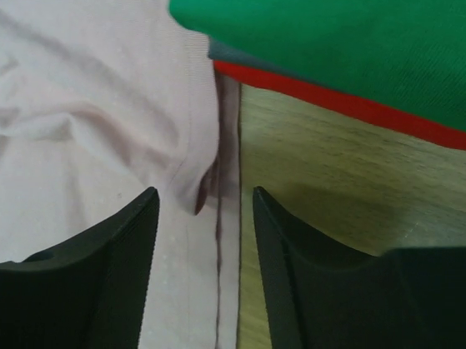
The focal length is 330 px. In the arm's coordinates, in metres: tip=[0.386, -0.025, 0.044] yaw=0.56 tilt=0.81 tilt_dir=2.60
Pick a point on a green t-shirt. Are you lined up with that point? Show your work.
Green t-shirt: at (380, 26)
Spot straight below the gripper: (230, 178)
Error right in the picture ≈ 0.068 m
Error up in the picture ≈ 0.061 m
Picture right, in the arm's axes = (cos(yaw), sin(yaw)) = (cos(0.56), sin(0.56)) = (0.847, 0.531)
Picture up, in the arm's axes = (-sin(yaw), cos(yaw)) = (-0.531, 0.847)
Move = error right × picture right + error up × picture up = 0.068 × (0.847, 0.531) + 0.061 × (-0.531, 0.847) = (0.025, 0.088) m
New position = tip + move = (0.386, -0.025) + (0.025, 0.088) = (0.411, 0.063) m
Length of the move = √(0.025² + 0.088²) = 0.091 m
Lined up (within 0.02 m)? 0.091 ≥ 0.02, so no
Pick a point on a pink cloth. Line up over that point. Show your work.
Pink cloth: at (84, 103)
Spot straight below the gripper: (230, 178)
Error right in the picture ≈ -0.102 m
Error up in the picture ≈ 0.041 m
Picture right, in the arm's axes = (cos(yaw), sin(yaw)) = (cos(0.56), sin(0.56)) = (0.847, 0.531)
Picture up, in the arm's axes = (-sin(yaw), cos(yaw)) = (-0.531, 0.847)
Move = error right × picture right + error up × picture up = -0.102 × (0.847, 0.531) + 0.041 × (-0.531, 0.847) = (-0.108, -0.019) m
New position = tip + move = (0.386, -0.025) + (-0.108, -0.019) = (0.278, -0.044) m
Length of the move = √((-0.108)² + (-0.019)²) = 0.110 m
Lined up before moving (within 0.02 m)? 0.110 ≥ 0.02, so no
